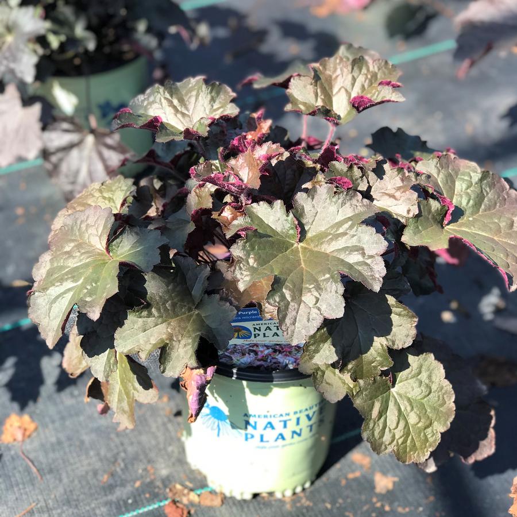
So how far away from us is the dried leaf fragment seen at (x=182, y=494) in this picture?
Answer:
About 111.8 centimetres.
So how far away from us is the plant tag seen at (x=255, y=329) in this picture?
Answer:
About 93.5 centimetres.
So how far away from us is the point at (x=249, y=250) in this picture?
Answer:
About 84.8 centimetres.
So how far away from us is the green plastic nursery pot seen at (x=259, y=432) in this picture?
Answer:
About 101.0 centimetres.
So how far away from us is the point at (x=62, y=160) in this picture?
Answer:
About 136.4 centimetres.
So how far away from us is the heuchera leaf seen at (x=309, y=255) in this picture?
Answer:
About 86.1 centimetres.
